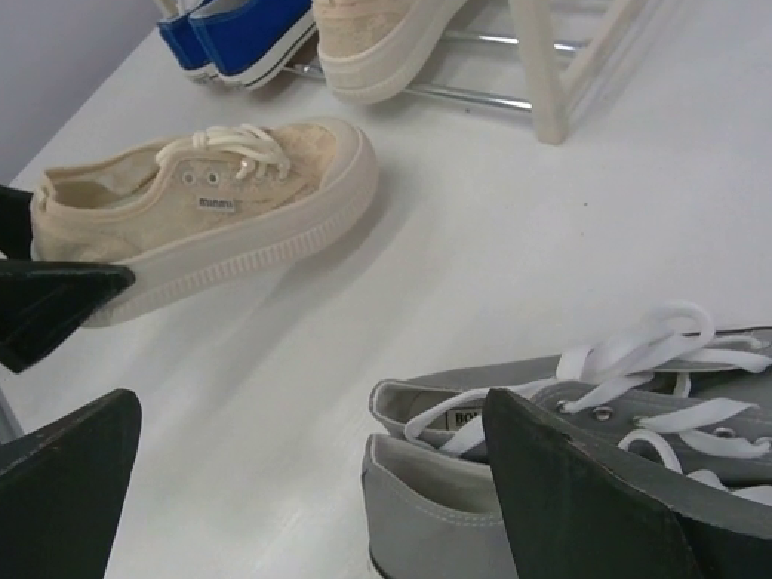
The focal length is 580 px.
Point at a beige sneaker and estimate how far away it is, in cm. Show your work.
Location: (203, 209)
Endpoints: (185, 136), (224, 280)
Apparent span = √((224 − 185)² + (280 − 136)²) = 149 px
True span ≈ 9.5 cm
Distance = focal length × true span / apparent span = 580 × 9.5 / 149 = 37.0 cm
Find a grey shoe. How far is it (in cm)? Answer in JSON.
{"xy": [440, 557], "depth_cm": 26.1}
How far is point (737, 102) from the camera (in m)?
0.37
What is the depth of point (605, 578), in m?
0.09
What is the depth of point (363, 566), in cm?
34.0
